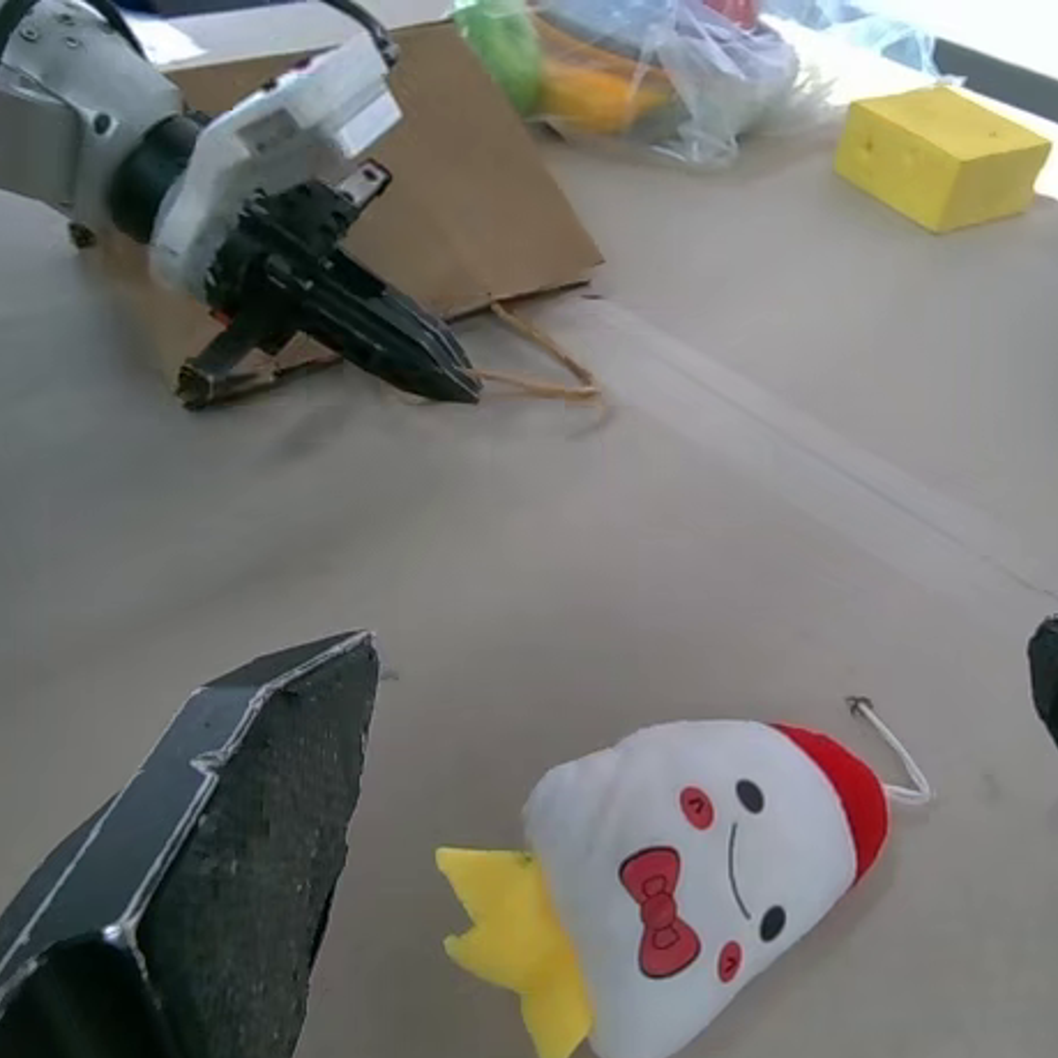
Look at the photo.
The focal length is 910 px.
### real length of the chick near (x=697, y=911) in cm? Write numbers in words.
ten centimetres

### Is the breadth of the chick near (x=697, y=911) smaller than 10 centimetres? Yes or no?
yes

